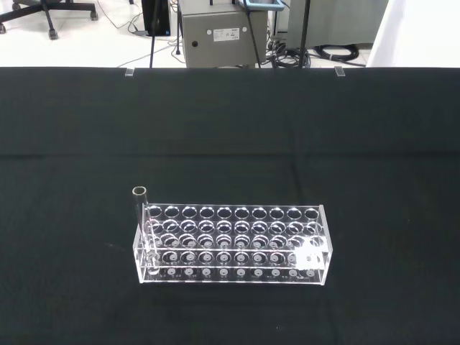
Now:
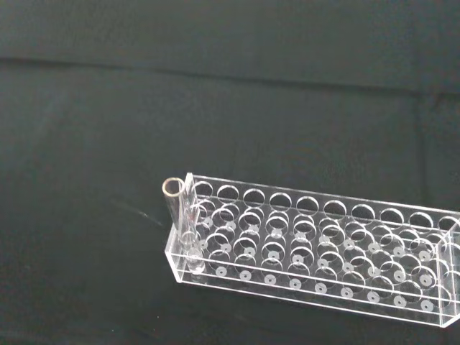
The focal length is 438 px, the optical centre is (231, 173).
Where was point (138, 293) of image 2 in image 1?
[112, 293]
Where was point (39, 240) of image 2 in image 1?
[32, 270]
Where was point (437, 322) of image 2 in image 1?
[318, 280]
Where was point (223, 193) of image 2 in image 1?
[168, 212]
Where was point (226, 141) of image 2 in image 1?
[166, 194]
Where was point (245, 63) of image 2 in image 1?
[175, 146]
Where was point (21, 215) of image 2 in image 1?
[16, 256]
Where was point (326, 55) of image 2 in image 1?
[230, 137]
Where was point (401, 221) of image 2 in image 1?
[282, 215]
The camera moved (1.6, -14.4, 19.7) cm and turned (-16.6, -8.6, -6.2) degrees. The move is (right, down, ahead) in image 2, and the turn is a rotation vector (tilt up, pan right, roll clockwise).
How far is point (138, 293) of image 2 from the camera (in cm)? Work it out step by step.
Same point in image 1: (112, 293)
Lens distortion: small
Corrected for the turn = (112, 293) rotated by (16.6, 8.6, 6.2) degrees = (178, 153)
Parallax in y = 153 − 293 = -140 px
Pixels from centre = 153 − 173 = -20 px
Depth = (focal length × move down − pixels from centre × move ahead) ÷ parallax = (438 × (-14.4) − (-20) × 19.7) ÷ (-140) = (-6307.2 − (-394)) ÷ (-140) = -5913.2 ÷ (-140) = 42.2 cm
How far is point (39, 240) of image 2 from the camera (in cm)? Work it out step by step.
Same point in image 1: (32, 270)
Lens distortion: small
Corrected for the turn = (32, 270) rotated by (16.6, 8.6, 6.2) degrees = (107, 123)
Parallax in y = 123 − 240 = -117 px
Pixels from centre = 123 − 173 = -50 px
Depth = (focal length × move down − pixels from centre × move ahead) ÷ parallax = (438 × (-14.4) − (-50) × 19.7) ÷ (-117) = (-6307.2 − (-985)) ÷ (-117) = -5322.2 ÷ (-117) = 45.5 cm
